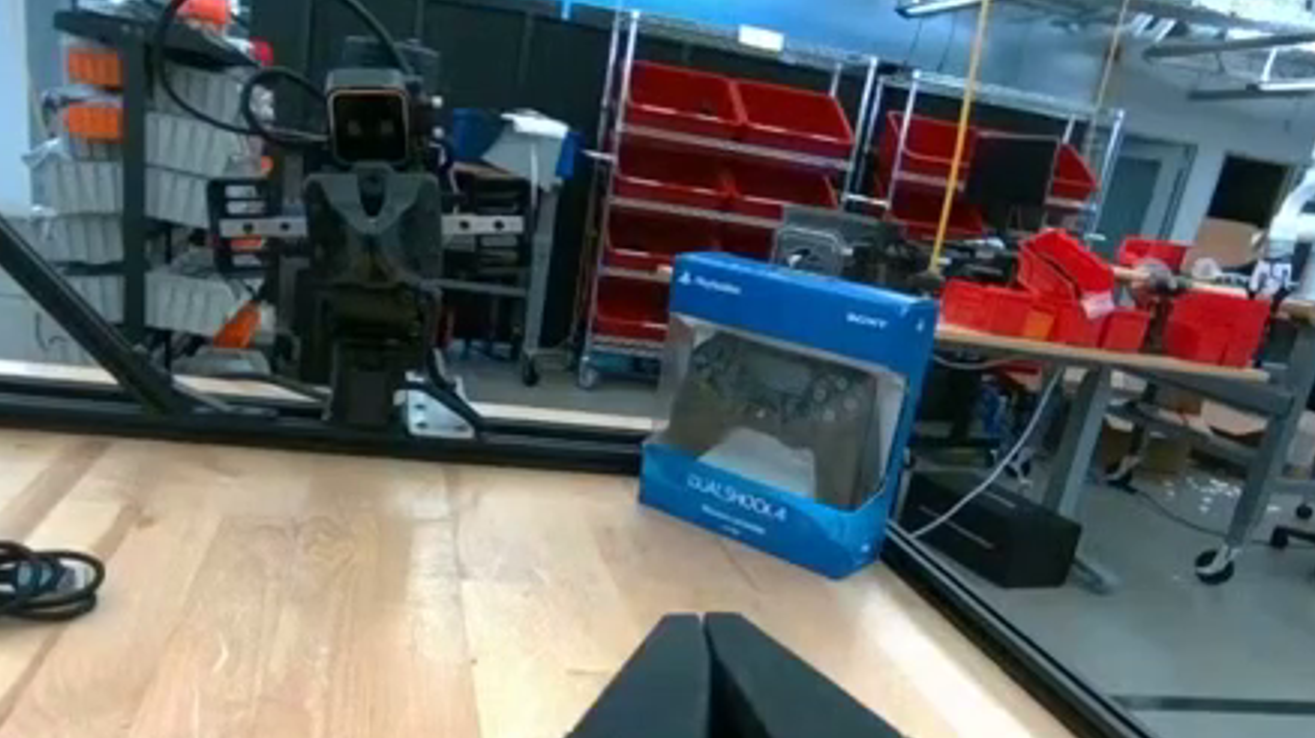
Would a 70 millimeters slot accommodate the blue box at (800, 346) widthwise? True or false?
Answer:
False
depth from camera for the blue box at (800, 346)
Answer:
Approx. 601 millimeters
